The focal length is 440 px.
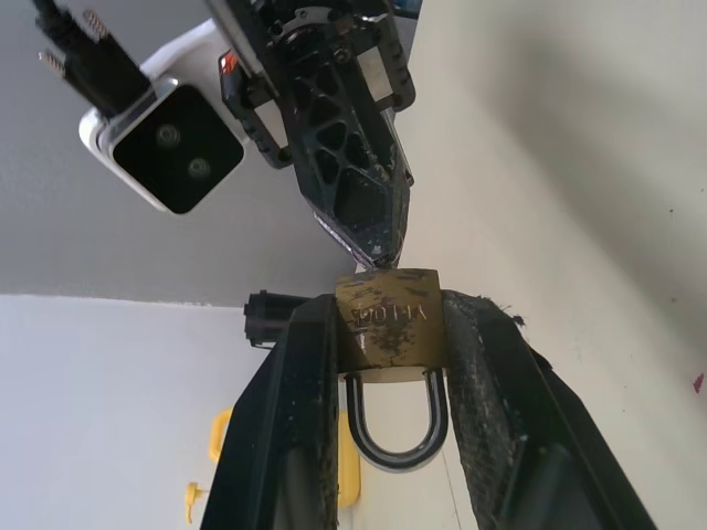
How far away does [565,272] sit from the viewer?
0.220 meters

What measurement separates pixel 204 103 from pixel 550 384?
0.146m

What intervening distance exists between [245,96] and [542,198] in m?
0.176

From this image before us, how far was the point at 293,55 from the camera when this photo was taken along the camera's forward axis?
0.401 feet

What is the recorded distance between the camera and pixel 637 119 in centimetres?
17.9

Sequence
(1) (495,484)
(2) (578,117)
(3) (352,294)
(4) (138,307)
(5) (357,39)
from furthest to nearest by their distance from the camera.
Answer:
(4) (138,307) → (2) (578,117) → (5) (357,39) → (3) (352,294) → (1) (495,484)

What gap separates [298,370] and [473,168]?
0.971 feet

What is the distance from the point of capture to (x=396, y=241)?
108mm

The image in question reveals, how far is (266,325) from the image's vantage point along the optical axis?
61.0 centimetres

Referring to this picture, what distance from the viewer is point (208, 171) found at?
169 millimetres

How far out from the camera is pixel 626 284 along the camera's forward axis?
0.179m

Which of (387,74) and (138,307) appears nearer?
(387,74)

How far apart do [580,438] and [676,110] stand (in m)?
0.158

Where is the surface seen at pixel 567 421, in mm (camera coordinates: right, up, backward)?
(31, -23, -62)

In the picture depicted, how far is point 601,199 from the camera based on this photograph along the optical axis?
0.647 feet

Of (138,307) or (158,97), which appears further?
(138,307)

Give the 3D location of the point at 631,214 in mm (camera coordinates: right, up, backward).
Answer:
(117, 22, -179)

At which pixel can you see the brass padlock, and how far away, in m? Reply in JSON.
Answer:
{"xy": [388, 325], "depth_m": 0.090}
